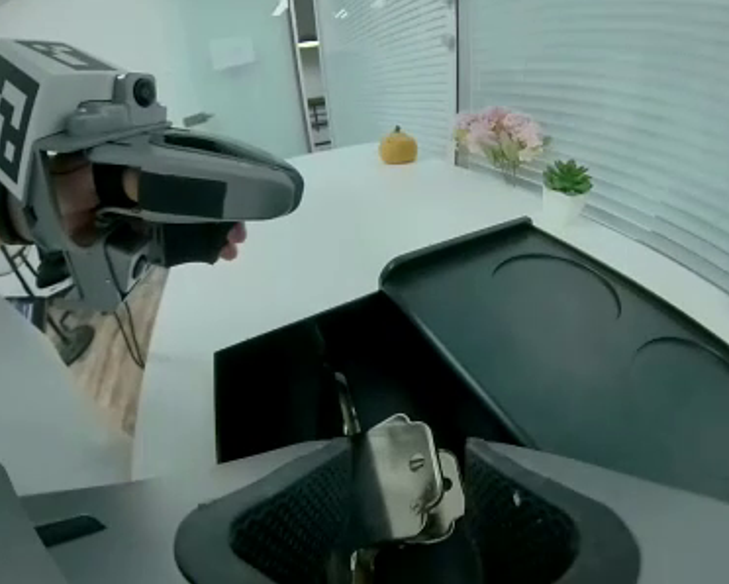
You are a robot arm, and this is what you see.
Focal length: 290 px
**Question:** Could you estimate how far point 532,341 is from the camera in mm?
**Answer:** Roughly 129 mm.

**Question:** Give the depth of point 271,132 relative to the camera. Measure in mm.
**Answer:** I'd say 2212 mm.

**Question:** Give an estimate of the distance between point 363,116 and point 330,98. Measure in mm.
**Answer:** It comes to 480 mm.

**Question:** How much distance separates the camera from point 385,273 in mm?
**Answer:** 180 mm.

**Question:** point 363,116 vs point 253,71, which is further away
**Answer:** Point 253,71 is the more distant one.

**Question:** In this picture, how far from the camera is point 330,98 in mm?
**Answer:** Around 1391 mm.

**Question:** Need depth of point 396,243 from the camera. Measure in mm.
**Answer:** 361 mm from the camera.

